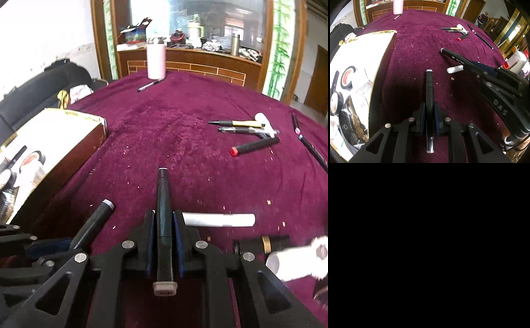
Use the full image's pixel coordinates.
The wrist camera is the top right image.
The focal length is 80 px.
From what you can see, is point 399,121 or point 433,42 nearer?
point 399,121

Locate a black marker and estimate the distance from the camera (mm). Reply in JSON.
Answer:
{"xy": [429, 87], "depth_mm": 127}

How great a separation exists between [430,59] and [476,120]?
0.578 ft

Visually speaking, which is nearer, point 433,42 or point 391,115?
point 391,115

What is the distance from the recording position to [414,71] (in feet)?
0.51

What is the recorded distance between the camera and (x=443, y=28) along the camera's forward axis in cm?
26.2

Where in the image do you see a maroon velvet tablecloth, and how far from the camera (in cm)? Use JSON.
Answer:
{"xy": [424, 41], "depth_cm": 20.4}

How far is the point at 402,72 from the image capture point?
0.492ft

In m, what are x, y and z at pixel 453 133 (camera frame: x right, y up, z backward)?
(0.021, -0.045, -0.057)

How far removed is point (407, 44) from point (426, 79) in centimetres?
13.1

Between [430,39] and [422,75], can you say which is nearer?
[422,75]

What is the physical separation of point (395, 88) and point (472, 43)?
34.5cm

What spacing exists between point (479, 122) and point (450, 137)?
130mm

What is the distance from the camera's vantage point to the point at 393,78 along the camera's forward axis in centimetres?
14.1

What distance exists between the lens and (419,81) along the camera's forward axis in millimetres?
149

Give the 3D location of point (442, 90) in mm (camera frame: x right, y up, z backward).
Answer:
(26, -12, -150)

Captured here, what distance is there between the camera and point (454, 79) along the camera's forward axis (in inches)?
6.50

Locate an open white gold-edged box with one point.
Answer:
(367,50)

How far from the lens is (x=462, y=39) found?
0.828 ft

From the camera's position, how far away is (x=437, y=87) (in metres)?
0.15
